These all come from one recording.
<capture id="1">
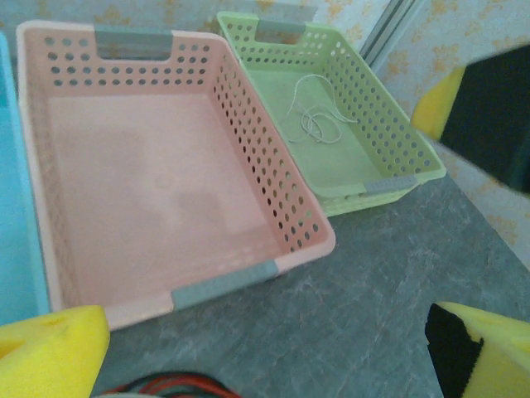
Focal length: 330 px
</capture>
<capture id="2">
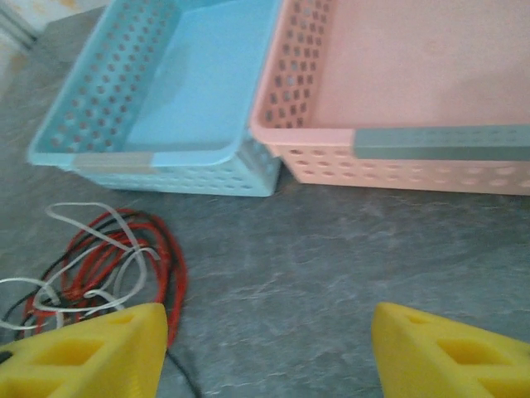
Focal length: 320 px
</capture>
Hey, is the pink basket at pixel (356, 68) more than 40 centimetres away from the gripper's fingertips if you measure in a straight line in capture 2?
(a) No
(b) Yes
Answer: a
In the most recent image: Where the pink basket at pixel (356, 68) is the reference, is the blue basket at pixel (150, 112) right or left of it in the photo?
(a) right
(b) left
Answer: b
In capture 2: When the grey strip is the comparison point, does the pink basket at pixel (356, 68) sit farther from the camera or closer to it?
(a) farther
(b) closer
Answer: a
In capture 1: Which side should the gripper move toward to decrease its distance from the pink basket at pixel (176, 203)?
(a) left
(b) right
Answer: a
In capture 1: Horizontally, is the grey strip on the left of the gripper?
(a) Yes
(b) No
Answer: a
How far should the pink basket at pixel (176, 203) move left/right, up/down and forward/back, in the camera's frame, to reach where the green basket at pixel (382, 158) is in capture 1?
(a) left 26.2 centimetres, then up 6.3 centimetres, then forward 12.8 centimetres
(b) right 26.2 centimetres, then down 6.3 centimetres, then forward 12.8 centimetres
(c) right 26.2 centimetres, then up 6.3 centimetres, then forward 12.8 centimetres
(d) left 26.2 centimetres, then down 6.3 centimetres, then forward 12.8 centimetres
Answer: c
